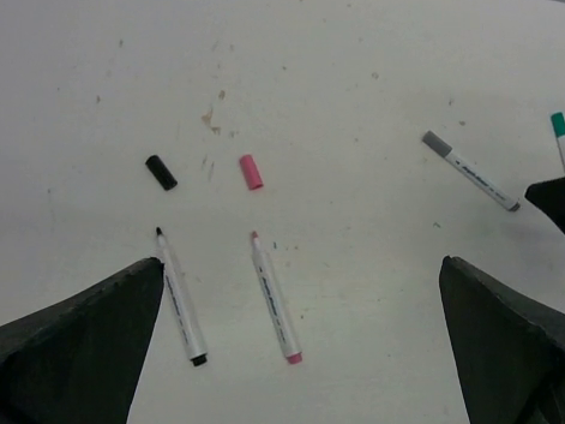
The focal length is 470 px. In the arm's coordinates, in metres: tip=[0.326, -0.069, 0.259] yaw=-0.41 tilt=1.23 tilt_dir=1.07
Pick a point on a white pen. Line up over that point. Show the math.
White pen: pixel (194, 342)
Going straight down, the gripper lands at: (241, 328)
Offset right in the picture ≈ -0.034 m
Offset up in the picture ≈ -0.012 m
Picture right, in the arm's axes = (cos(yaw), sin(yaw)) = (cos(-0.41), sin(-0.41)) = (0.917, -0.399)
Picture up, in the arm's axes = (-sin(yaw), cos(yaw)) = (0.399, 0.917)
Move = offset right × picture right + offset up × picture up = -0.034 × (0.917, -0.399) + (-0.012) × (0.399, 0.917) = (-0.036, 0.003) m
New position = tip + move = (0.326, -0.069) + (-0.036, 0.003) = (0.290, -0.066) m
Length of the move = √((-0.036)² + 0.003²) = 0.036 m
Lined up to begin with (within 0.02 m)? 0.036 ≥ 0.02, so no
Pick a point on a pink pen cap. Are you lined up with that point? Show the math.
Pink pen cap: pixel (250, 171)
Going straight down, the gripper lands at: (241, 328)
Offset right in the picture ≈ -0.001 m
Offset up in the picture ≈ 0.133 m
Picture right, in the arm's axes = (cos(yaw), sin(yaw)) = (cos(-0.41), sin(-0.41)) = (0.917, -0.399)
Picture up, in the arm's axes = (-sin(yaw), cos(yaw)) = (0.399, 0.917)
Move = offset right × picture right + offset up × picture up = -0.001 × (0.917, -0.399) + 0.133 × (0.399, 0.917) = (0.052, 0.122) m
New position = tip + move = (0.326, -0.069) + (0.052, 0.122) = (0.378, 0.053) m
Length of the move = √(0.052² + 0.122²) = 0.133 m
Lined up (within 0.02 m)? 0.133 ≥ 0.02, so no
